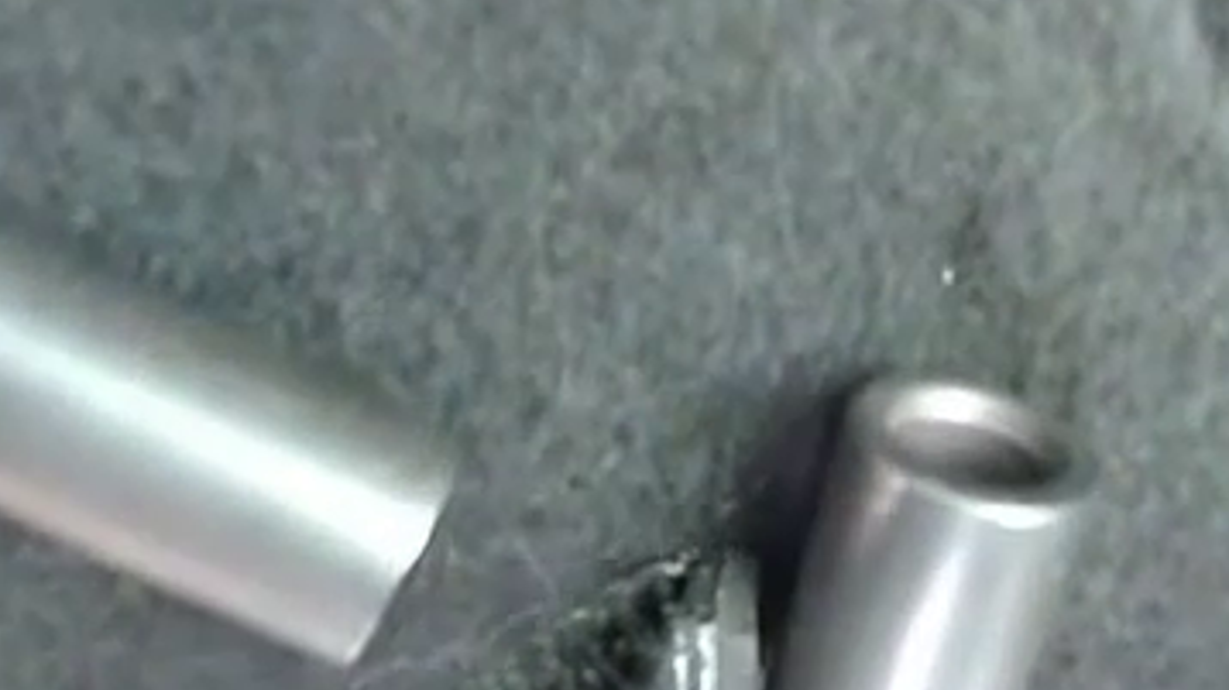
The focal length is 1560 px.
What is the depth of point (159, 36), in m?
0.113
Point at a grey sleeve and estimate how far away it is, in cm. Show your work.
Position in the image: (914, 629)
Opposite edges: (791, 607), (1027, 680)
Span in pixels = sqrt((1027 - 791)^2 + (680 - 607)^2) = 247 px
Physical span ≈ 1.9 cm
Distance from the camera = focal length * physical span / span in pixels = 1560 * 1.9 / 247 = 12.0 cm
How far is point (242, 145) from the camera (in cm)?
11.7
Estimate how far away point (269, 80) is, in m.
0.115
